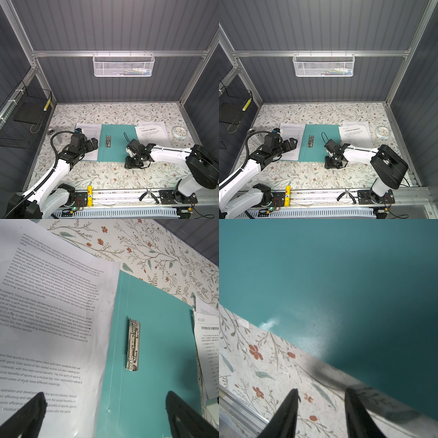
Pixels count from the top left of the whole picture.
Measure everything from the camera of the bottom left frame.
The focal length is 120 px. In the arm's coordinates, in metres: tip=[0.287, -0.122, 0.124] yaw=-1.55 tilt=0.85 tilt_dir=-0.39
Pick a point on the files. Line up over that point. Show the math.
Files: pixel (36, 340)
Where the gripper would land: (73, 384)
Offset right in the image ≈ -0.060 m
Offset up in the image ≈ 0.059 m
Image right, in the arm's axes = (cos(yaw), sin(yaw)) = (cos(-1.55), sin(-1.55)) = (0.021, -1.000)
Image up, in the arm's axes = (-sin(yaw), cos(yaw)) = (1.000, 0.021)
Move = offset right × image right + offset up × image up = -0.060 × (0.021, -1.000) + 0.059 × (1.000, 0.021) = (0.058, 0.061) m
Target = tip + move = (0.287, -0.122) + (0.058, 0.061) = (0.345, -0.061) m
Distance to move = √(0.058² + 0.061²) = 0.084 m
Lined up before the move (within 0.02 m)? 0.084 ≥ 0.02, so no
